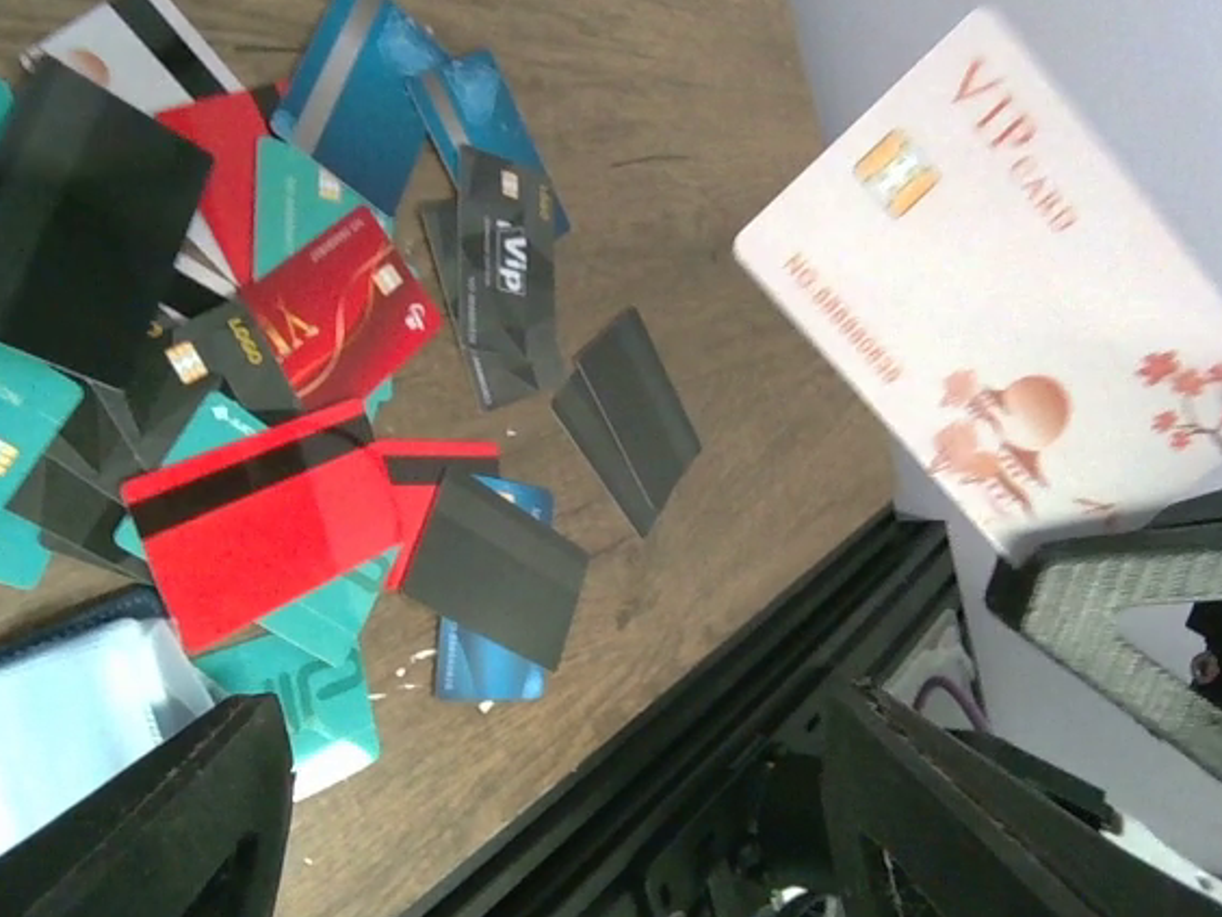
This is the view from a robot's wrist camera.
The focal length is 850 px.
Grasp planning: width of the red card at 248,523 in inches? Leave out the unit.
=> 2.1
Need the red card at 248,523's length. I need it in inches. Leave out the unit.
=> 3.2
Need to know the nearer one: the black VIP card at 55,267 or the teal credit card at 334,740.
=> black VIP card
